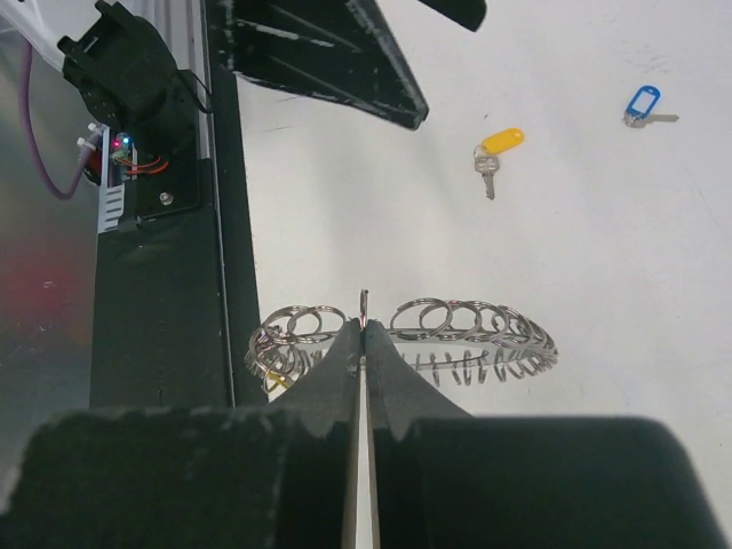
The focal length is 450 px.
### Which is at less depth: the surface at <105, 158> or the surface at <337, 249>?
surface at <337, 249>

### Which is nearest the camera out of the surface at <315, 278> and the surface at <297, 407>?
surface at <297, 407>

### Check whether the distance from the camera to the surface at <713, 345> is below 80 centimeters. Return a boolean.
true

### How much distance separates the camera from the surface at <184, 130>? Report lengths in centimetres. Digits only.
48.7

